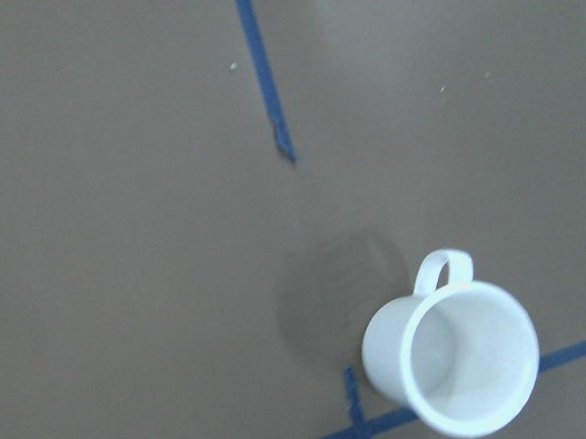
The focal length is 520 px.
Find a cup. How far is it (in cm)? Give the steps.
Location: (450, 350)
Edges: (409, 406), (508, 294)
Size in pixels = √((508 − 409)² + (406 − 294)²) = 149 px
True size ≈ 8.3 cm
Distance = focal length × true size / size in pixels = 520 × 8.3 / 149 = 29.0 cm
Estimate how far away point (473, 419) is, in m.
0.28
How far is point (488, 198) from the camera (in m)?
0.35
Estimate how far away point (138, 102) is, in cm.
31.8
